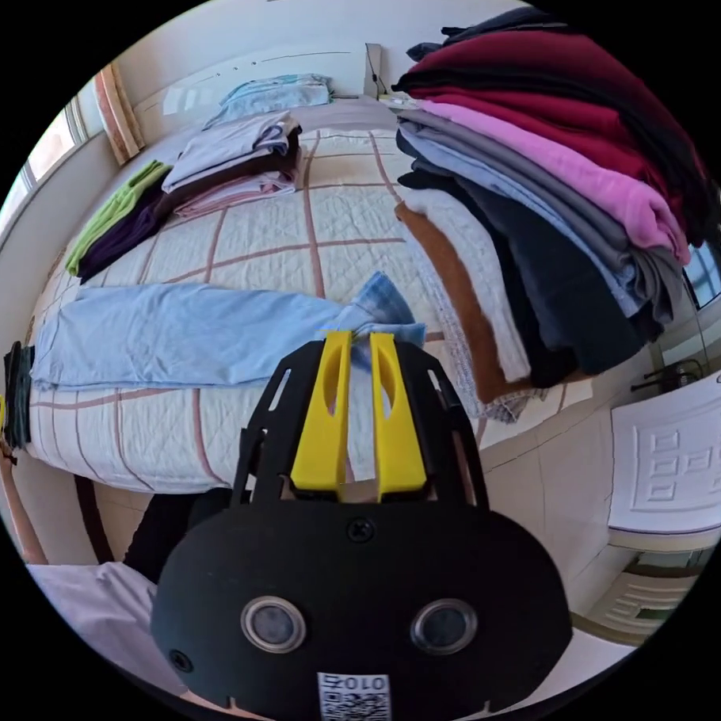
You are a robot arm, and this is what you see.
Which sits in front relative to the camera, the point at (x=213, y=212) or the point at (x=299, y=310)? -> the point at (x=299, y=310)
Which sits in front relative to the camera, the point at (x=479, y=339) or the point at (x=200, y=227)? -> the point at (x=479, y=339)
Which sits in front relative to the camera, the point at (x=237, y=366) or the point at (x=311, y=267)? -> the point at (x=237, y=366)
Give the depth of the point at (x=489, y=433) relative to the camera. Measure in inches. -> approx. 11 in
